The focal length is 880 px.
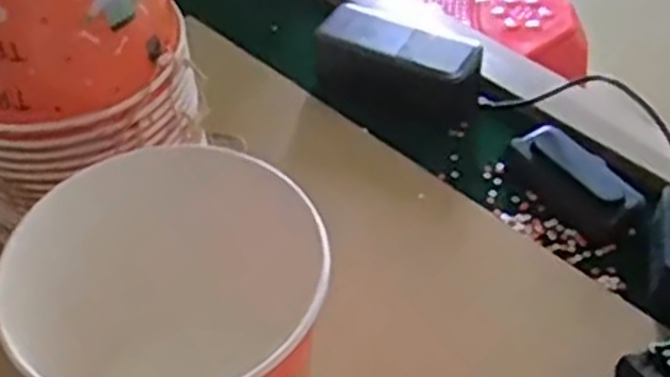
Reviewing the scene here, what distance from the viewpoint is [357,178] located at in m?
0.659

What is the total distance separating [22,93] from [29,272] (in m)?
0.104

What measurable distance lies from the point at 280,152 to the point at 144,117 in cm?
16.3

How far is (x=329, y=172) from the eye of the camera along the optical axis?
2.186ft

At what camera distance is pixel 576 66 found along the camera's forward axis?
1036 mm

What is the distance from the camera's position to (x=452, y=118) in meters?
0.704

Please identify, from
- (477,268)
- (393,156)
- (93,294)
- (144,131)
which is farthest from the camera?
(393,156)

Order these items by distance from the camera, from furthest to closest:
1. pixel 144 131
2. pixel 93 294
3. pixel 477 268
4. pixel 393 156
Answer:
pixel 393 156, pixel 477 268, pixel 144 131, pixel 93 294

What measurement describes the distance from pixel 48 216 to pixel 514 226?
32.5 cm

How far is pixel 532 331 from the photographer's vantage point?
1.898ft

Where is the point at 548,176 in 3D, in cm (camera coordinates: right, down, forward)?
(15.5, -0.8, 64.4)

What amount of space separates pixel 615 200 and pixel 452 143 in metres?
0.131

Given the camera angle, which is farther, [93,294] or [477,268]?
[477,268]

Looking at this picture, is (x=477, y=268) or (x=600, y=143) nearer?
(x=477, y=268)

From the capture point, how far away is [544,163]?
65.1 centimetres

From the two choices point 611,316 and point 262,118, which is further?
point 262,118

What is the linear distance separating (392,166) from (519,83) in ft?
0.458

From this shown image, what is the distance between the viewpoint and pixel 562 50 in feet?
3.416

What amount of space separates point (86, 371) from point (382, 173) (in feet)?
0.896

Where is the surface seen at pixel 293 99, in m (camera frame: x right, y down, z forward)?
(-0.034, -0.072, 0.725)

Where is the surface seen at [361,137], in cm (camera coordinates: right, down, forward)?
(2.1, -3.9, 68.9)

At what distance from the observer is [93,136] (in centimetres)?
53.0

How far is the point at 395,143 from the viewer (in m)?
0.690
